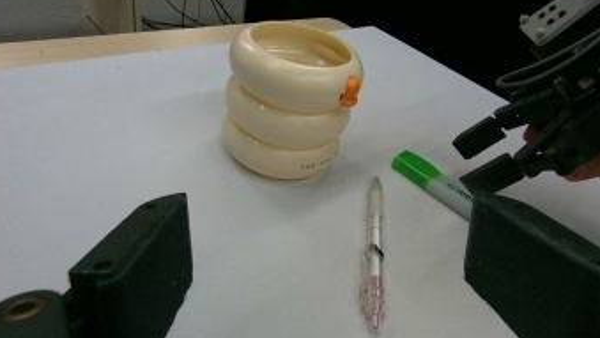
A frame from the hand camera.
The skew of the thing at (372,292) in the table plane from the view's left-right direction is 80 deg.
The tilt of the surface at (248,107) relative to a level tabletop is 78 deg.
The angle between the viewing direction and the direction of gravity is 52 deg.
